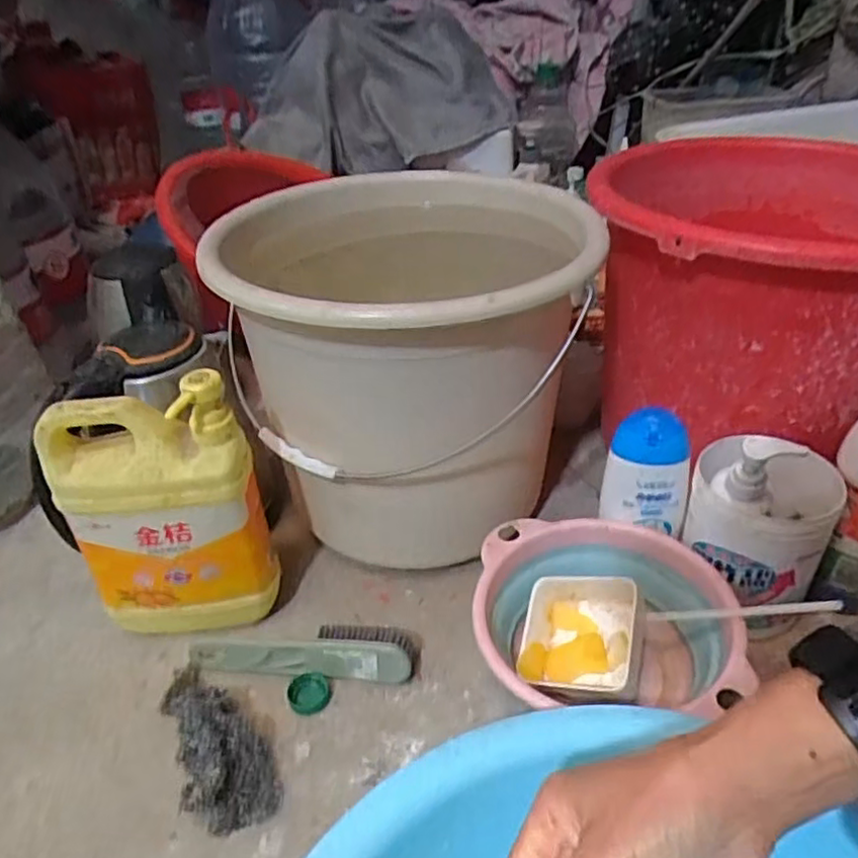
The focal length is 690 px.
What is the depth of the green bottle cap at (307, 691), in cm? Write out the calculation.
Edge pixels: (286, 694), (332, 694)
Real size parallel to the image plane ≈ 3.6 cm
Size in pixels = 332 - 286 = 46 px
Distance = focal length × real size / size in pixels = 690 × 3.6 / 46 = 54.0 cm
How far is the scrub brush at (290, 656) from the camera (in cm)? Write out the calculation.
Edge pixels: (190, 644), (419, 657)
Real size parallel to the image plane ≈ 18.5 cm
Size in pixels = √((419 - 190)² + (657 - 644)²) = 229 px
Distance = focal length × real size / size in pixels = 690 × 18.5 / 229 = 55.7 cm
